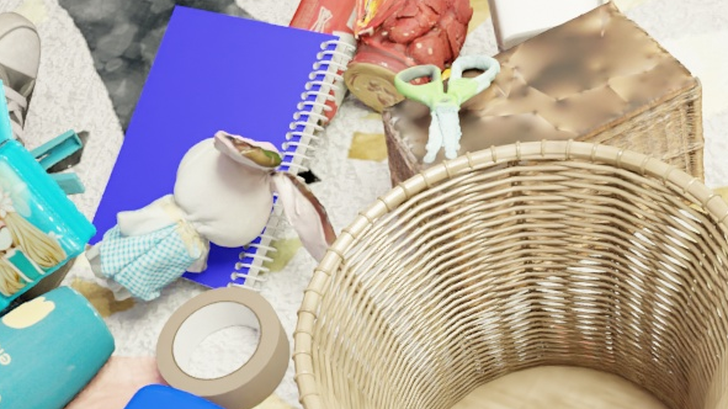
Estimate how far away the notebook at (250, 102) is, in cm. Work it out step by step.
Opposite edges: (286, 26), (188, 280)
Actual size across the line of sight ≈ 21.5 cm
Apparent size = √((286 − 188)² + (280 − 26)²) = 272 px
Focal length ≈ 1130 px
Depth = focal length × actual size / apparent size = 1130 × 21.5 / 272 = 89.3 cm
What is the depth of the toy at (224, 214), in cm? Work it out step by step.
Opposite edges: (86, 257), (318, 200)
Actual size across the line of sight ≈ 17.5 cm
Apparent size = √((318 − 86)² + (257 − 200)²) = 239 px
Depth = focal length × actual size / apparent size = 1130 × 17.5 / 239 = 82.7 cm
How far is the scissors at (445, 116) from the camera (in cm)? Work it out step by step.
Opposite edges: (454, 61), (454, 159)
Actual size across the line of sight ≈ 6.0 cm
Apparent size = 159 − 61 = 98 px
Depth = focal length × actual size / apparent size = 1130 × 6.0 / 98 = 69.2 cm
